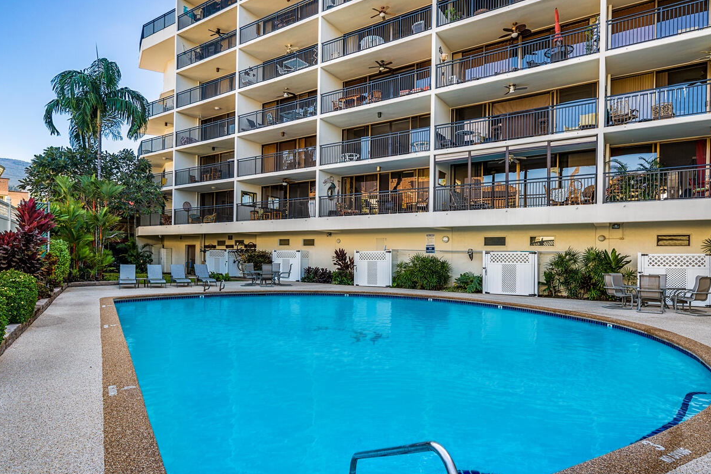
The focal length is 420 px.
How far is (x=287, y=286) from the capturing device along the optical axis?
17.1 meters

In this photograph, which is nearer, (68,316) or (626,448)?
(626,448)

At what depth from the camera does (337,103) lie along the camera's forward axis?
18943 mm

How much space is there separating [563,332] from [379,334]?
3927mm

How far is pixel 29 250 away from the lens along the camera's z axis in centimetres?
1016

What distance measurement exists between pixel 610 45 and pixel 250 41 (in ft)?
53.2

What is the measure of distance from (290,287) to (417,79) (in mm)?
10020

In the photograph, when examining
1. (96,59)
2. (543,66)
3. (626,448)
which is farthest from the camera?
(96,59)

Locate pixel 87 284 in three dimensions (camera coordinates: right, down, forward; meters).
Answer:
(-10.83, 1.95, 16.74)

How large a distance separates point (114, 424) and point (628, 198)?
538 inches

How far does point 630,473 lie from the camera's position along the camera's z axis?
8.92ft

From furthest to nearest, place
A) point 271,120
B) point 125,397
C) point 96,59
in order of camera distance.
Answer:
point 96,59, point 271,120, point 125,397

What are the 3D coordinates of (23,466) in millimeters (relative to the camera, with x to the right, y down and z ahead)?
(-2219, 1536, 2725)

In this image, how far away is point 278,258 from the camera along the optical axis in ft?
66.6

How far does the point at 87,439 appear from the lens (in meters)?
3.13

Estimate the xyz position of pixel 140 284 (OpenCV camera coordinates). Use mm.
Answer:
(-8695, 1954, 16790)

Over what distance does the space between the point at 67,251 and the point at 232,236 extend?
808cm

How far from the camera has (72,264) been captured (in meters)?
17.7

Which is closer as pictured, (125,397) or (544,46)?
(125,397)

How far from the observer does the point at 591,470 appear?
2.78 meters

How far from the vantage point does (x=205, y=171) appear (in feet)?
77.7

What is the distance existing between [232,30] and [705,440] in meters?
27.5

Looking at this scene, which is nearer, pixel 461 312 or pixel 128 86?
pixel 461 312
